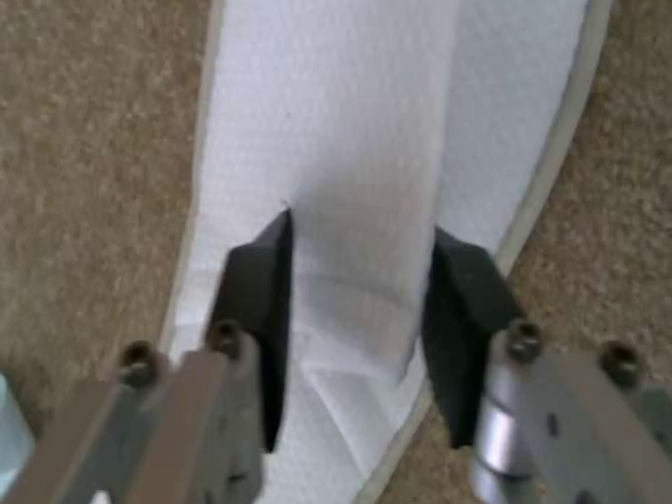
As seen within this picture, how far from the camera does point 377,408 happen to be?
0.15 m

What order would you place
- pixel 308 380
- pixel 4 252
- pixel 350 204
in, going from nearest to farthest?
pixel 350 204, pixel 308 380, pixel 4 252

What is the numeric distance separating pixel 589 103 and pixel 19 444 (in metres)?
0.23

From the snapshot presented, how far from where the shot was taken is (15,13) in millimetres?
159

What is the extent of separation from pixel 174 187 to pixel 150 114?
0.072ft

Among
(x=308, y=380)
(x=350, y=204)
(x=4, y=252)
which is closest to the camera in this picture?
(x=350, y=204)

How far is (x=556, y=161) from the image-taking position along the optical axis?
0.431 ft

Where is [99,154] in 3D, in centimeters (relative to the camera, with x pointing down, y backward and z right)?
(-2.9, -15.9, -9.2)

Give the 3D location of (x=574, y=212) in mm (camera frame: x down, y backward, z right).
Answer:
(-9, -132, 72)

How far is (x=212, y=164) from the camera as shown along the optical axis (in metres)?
0.15

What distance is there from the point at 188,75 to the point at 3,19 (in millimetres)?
84

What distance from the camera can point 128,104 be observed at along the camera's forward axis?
0.507 ft

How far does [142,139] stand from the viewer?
0.15m

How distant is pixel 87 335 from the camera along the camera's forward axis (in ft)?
0.56

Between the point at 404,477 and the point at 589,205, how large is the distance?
0.299 feet

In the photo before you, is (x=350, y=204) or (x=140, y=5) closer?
(x=350, y=204)

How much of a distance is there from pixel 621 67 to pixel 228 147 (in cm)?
12.2

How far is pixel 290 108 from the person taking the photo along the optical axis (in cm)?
13.1

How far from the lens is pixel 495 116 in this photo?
134mm

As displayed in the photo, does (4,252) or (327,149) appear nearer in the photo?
(327,149)

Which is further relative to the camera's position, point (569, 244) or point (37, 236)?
point (37, 236)

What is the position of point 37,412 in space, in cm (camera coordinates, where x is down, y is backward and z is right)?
(5.4, -18.1, -13.3)
